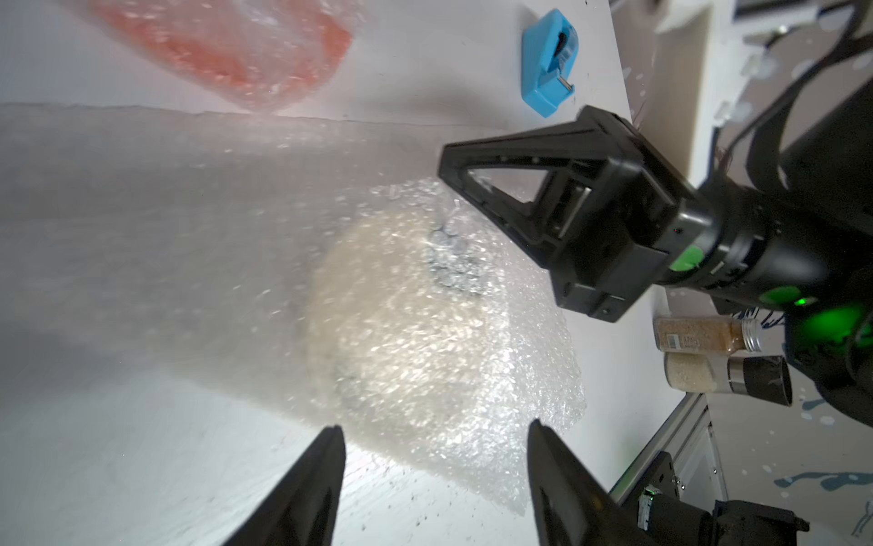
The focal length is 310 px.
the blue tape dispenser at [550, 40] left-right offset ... right 0.133 m
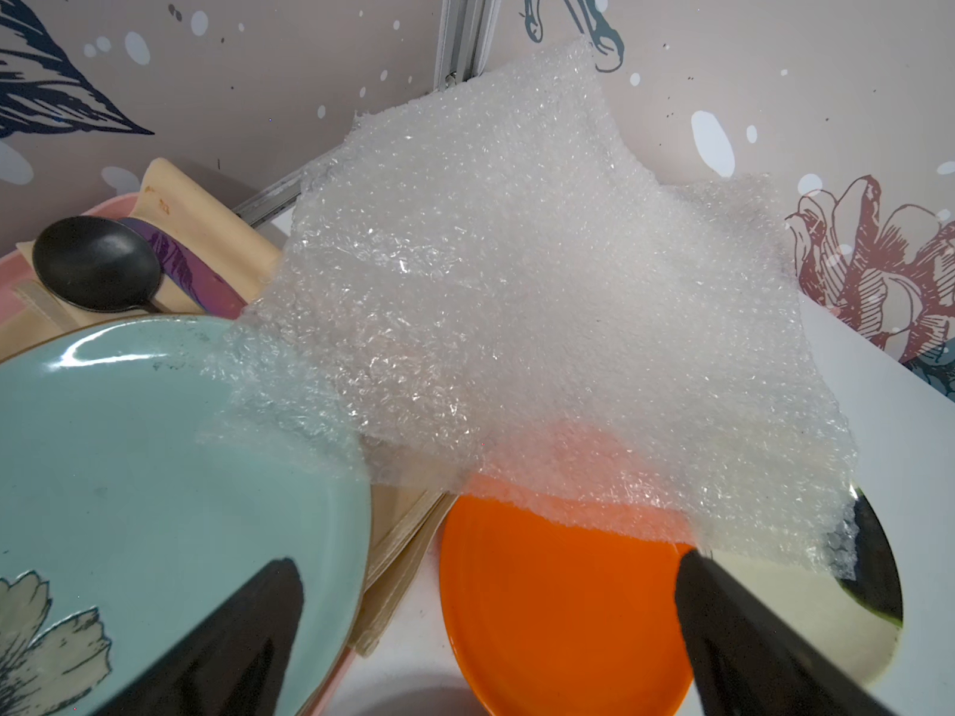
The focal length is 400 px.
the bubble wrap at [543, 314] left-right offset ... right 0.033 m
